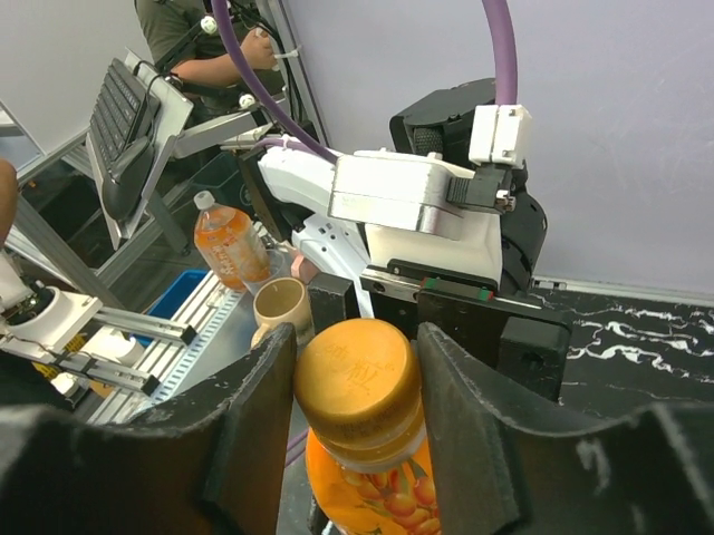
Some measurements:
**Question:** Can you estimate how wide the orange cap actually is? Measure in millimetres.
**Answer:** 37 millimeters

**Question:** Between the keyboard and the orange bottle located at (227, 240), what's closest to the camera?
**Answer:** the keyboard

